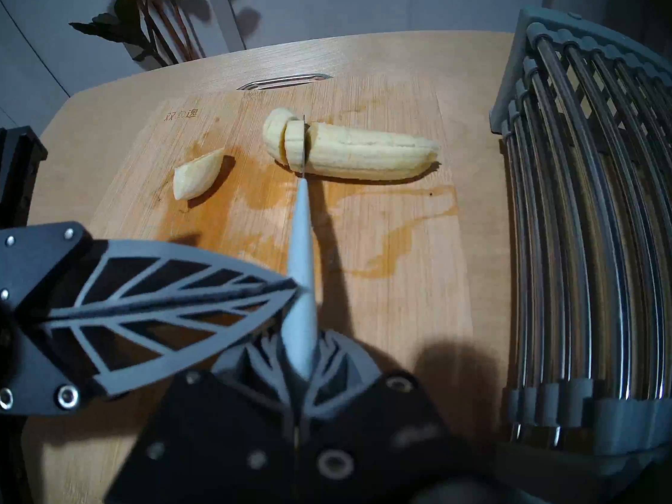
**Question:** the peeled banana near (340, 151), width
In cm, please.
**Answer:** 2.9

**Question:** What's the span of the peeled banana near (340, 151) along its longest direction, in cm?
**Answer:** 10.0

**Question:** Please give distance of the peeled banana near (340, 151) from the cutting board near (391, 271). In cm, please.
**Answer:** 7.2

